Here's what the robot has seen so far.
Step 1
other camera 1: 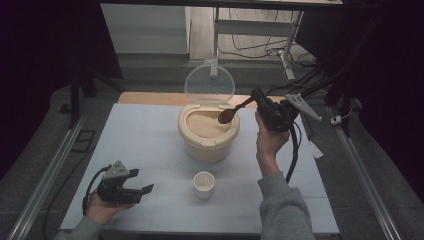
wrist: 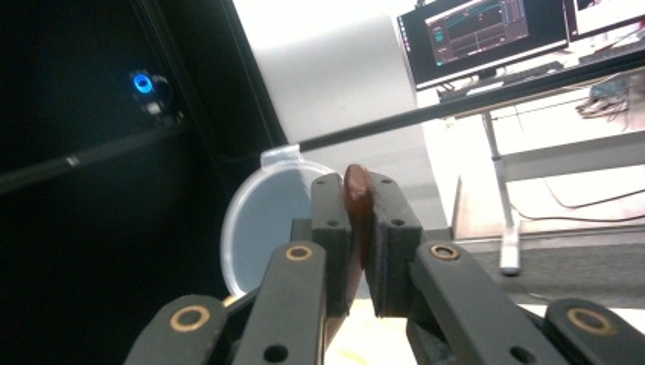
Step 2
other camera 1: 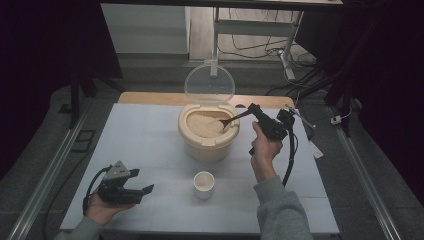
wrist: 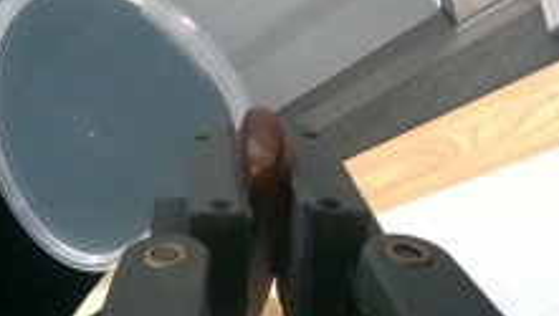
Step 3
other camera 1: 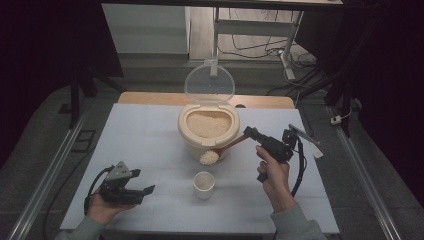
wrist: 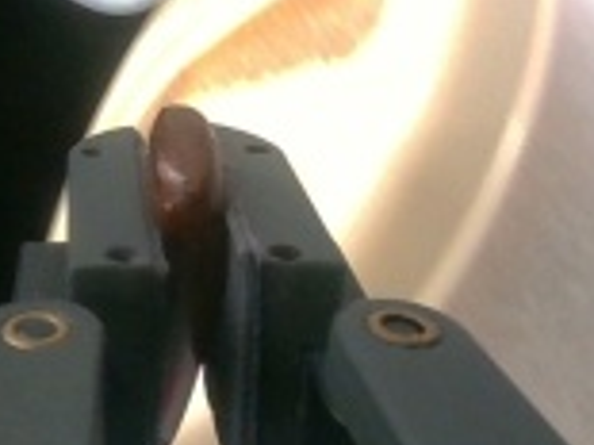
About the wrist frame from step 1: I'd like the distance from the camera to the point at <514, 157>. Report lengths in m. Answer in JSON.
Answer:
{"value_m": 1.56}
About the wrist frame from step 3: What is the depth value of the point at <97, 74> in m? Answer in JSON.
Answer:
{"value_m": 1.42}
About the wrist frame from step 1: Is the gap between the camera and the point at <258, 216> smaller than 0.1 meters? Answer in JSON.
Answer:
{"value": false}
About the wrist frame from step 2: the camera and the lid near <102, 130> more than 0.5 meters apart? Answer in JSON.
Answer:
{"value": false}
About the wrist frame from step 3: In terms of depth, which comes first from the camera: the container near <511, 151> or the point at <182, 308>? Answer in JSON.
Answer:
{"value": "point at <182, 308>"}
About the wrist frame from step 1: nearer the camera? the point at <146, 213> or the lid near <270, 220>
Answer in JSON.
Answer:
{"value": "lid near <270, 220>"}
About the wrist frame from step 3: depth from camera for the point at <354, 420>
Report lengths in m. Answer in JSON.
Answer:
{"value_m": 0.07}
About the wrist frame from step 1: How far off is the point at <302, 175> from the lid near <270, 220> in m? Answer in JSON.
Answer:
{"value_m": 0.05}
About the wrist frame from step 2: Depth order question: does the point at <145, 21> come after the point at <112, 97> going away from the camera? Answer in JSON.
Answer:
{"value": false}
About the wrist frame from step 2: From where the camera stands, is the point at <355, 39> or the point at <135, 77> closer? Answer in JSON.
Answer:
{"value": "point at <135, 77>"}
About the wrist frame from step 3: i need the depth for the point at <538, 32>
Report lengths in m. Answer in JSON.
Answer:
{"value_m": 0.17}
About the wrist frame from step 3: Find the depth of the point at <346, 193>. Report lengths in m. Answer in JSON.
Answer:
{"value_m": 0.17}
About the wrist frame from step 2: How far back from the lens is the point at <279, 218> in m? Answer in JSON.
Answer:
{"value_m": 0.09}
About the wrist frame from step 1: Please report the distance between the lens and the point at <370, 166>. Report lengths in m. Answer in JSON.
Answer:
{"value_m": 1.79}
